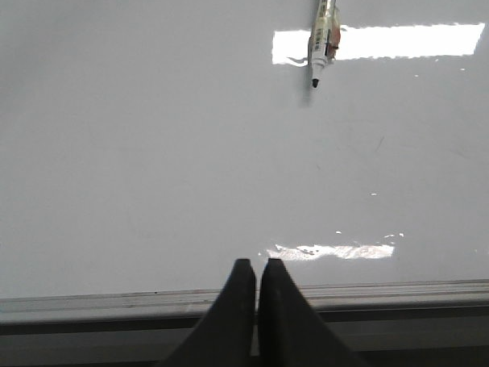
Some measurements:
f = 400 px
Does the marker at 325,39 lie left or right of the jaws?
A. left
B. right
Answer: B.
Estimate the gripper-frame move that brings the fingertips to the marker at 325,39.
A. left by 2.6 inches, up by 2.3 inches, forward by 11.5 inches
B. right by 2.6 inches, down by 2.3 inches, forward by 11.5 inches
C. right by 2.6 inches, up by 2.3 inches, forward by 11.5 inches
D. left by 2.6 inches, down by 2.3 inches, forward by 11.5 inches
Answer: C.
